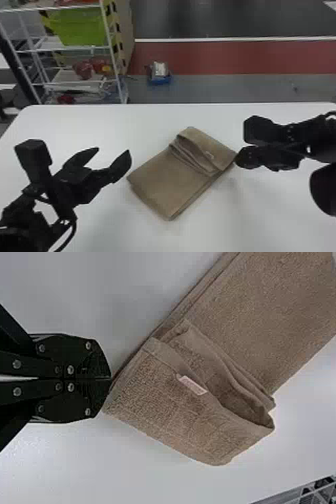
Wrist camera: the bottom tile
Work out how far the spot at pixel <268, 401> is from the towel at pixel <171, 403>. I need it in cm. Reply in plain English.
Just about 12.7 cm.

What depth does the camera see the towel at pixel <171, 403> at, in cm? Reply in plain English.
Estimated at 23.4 cm.

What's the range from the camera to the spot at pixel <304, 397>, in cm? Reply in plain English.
It's 34.4 cm away.

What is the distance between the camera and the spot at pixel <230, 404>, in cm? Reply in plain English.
It's roughly 26.3 cm from the lens.

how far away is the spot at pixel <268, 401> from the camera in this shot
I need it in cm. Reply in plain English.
27.4 cm from the camera.

